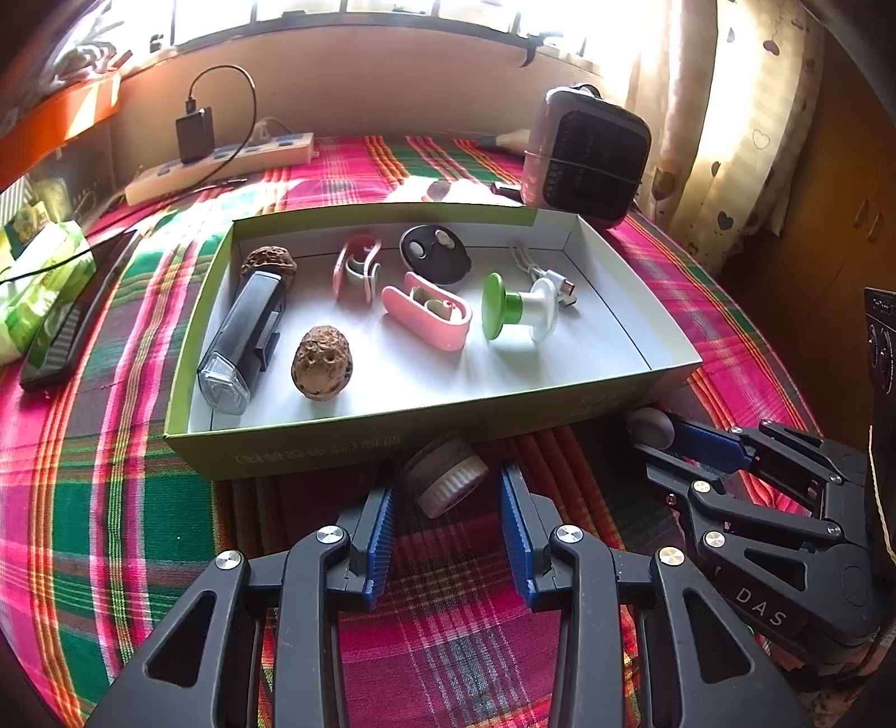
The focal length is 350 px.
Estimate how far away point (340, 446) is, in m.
0.108
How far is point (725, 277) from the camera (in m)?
0.715
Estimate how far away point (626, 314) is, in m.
0.201
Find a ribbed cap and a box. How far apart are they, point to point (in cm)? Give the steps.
Ribbed cap: at (448, 475), depth: about 10.5 cm
Box: at (391, 442), depth: about 11.6 cm
Gap in the image plane: about 2.1 cm
Depth gap = 11.6 - 10.5 = 1.1 cm
Total distance = sqrt(gap in the image plane^2 + depth gap^2) = sqrt(2.1^2 + 1.1^2) = 2.4 cm
